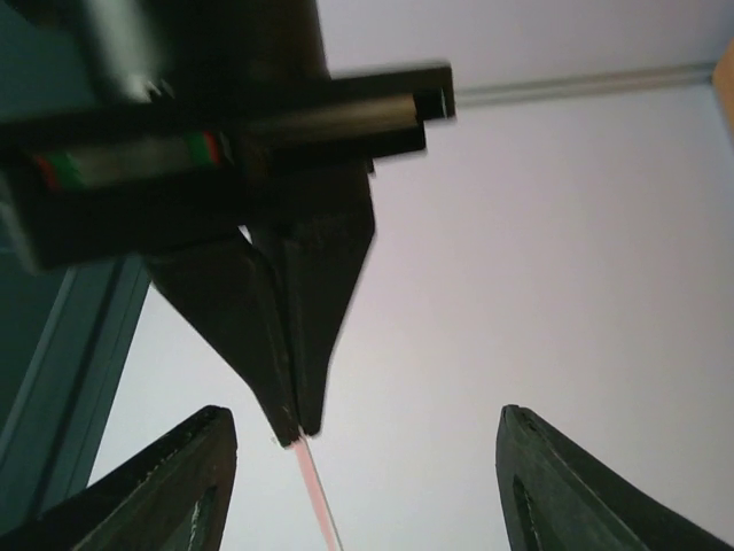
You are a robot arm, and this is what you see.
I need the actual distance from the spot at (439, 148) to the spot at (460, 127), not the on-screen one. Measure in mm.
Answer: About 57mm, straight-line.
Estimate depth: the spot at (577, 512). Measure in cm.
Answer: Close to 6.6cm.
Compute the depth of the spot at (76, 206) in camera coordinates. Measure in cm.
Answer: It's roughly 7.8cm from the lens.
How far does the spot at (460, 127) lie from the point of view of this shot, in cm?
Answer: The depth is 79.3cm.
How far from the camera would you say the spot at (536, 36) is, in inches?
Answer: 27.3in, roughly.
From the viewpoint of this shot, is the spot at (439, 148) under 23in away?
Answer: No
